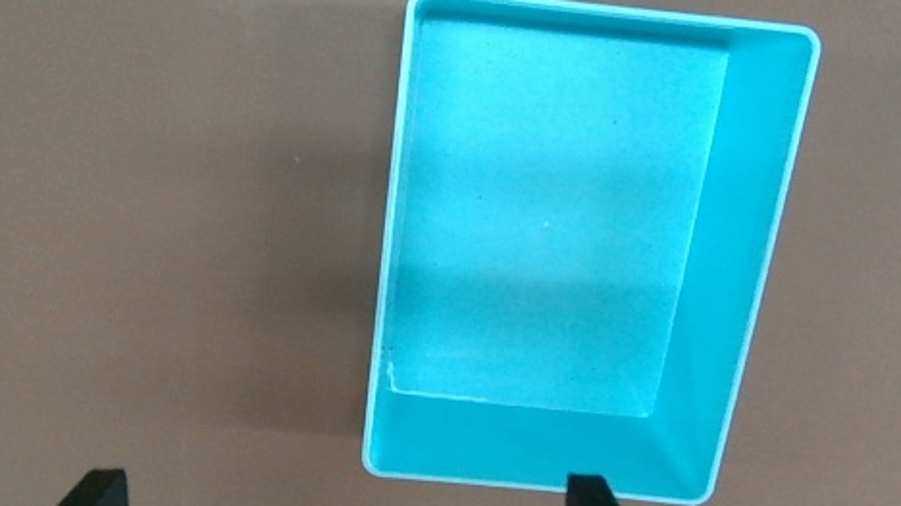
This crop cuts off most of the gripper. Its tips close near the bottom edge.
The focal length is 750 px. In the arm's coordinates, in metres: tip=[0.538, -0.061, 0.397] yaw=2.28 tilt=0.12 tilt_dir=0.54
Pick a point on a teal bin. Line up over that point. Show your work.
Teal bin: pixel (593, 160)
Going straight down, the gripper lands at: (389, 207)
Gap right in the image ≈ 0.147 m
Gap up in the image ≈ 0.013 m
Image right, in the arm's axes = (cos(yaw), sin(yaw)) = (cos(2.28), sin(2.28)) = (-0.651, 0.759)
Image up, in the arm's axes = (-sin(yaw), cos(yaw)) = (-0.759, -0.651)
Move = gap right · image right + gap up · image up = 0.147 · (-0.651, 0.759) + 0.013 · (-0.759, -0.651) = (-0.106, 0.103) m
Target = tip + move = (0.538, -0.061) + (-0.106, 0.103) = (0.432, 0.042) m
Length of the move = √((-0.106)² + 0.103²) = 0.148 m
Lined up before moving (within 0.02 m)? 0.148 ≥ 0.02, so no
